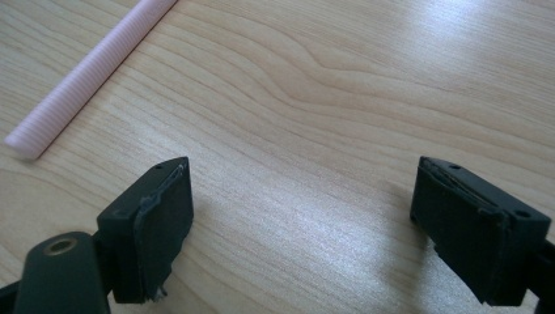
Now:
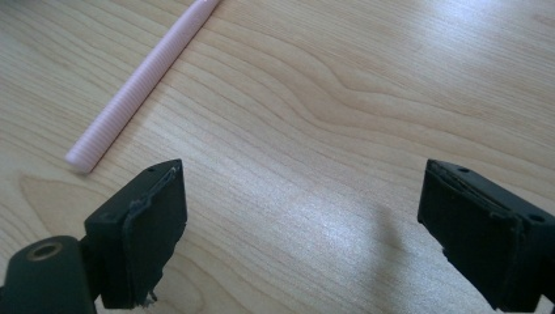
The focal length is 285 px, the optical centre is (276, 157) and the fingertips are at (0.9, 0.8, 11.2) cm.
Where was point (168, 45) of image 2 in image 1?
[131, 25]
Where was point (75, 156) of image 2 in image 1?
[17, 139]
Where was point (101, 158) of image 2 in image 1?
[51, 144]
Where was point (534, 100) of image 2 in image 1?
[519, 75]
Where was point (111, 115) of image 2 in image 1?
[64, 97]
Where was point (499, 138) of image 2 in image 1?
[484, 113]
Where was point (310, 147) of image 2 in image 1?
[283, 126]
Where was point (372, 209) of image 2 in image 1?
[350, 190]
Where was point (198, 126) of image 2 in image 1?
[161, 108]
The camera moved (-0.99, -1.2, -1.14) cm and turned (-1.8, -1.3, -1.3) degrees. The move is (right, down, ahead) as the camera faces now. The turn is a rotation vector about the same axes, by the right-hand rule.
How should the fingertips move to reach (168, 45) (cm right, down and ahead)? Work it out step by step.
In image 1: (131, 25)
Lens distortion: small
Without the rotation = (131, 25) rotated by (1.8, 1.3, 1.3) degrees = (140, 12)
Shift in y = 12 − 45 = -33 px
Pixels from centre = 12 − 157 = -145 px
Depth = (focal length × move down − pixels from centre × move ahead) ÷ shift = (285 × (-1.2) − (-145) × (-1.14)) ÷ (-33) = (-342 − 165.3) ÷ (-33) = -507.3 ÷ (-33) = 15.4 cm
Right of the camera = (x − centre x) × depth ÷ focal length = (168 − 276) × 15.4 ÷ 285 = -5.8 cm
Down from the camera = (y − centre y) × depth ÷ focal length = (45 − 157) × 15.4 ÷ 285 = -6.1 cm
From the fingertips = (right, down, depth) − fingertips = (-5.8, -6.1, 15.4) − (0.9, 0.8, 11.2) = (-6.7, -6.9, 4.2) cm
Between the fingers? no
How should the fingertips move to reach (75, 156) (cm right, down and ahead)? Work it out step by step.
In image 1: (17, 139)
Lens distortion: small
Without the rotation = (17, 139) rotated by (1.8, 1.3, 1.3) degrees = (28, 125)
Shift in x = 28 − 75 = -47 px
Pixels from centre = 28 − 276 = -248 px
Depth = (focal length × move right − pixels from centre × move ahead) ÷ shift = (285 × (-0.99) − (-248) × (-1.14)) ÷ (-47) = (-282.15 − 282.72) ÷ (-47) = -564.87 ÷ (-47) = 12.0 cm
Right of the camera = (x − centre x) × depth ÷ focal length = (75 − 276) × 12.0 ÷ 285 = -8.5 cm
Down from the camera = (y − centre y) × depth ÷ focal length = (156 − 157) × 12.0 ÷ 285 = 0.0 cm
From the fingertips = (right, down, depth) − fingertips = (-8.5, 0.0, 12.0) − (0.9, 0.8, 11.2) = (-9.4, -0.8, 0.8) cm
Between the fingers? no
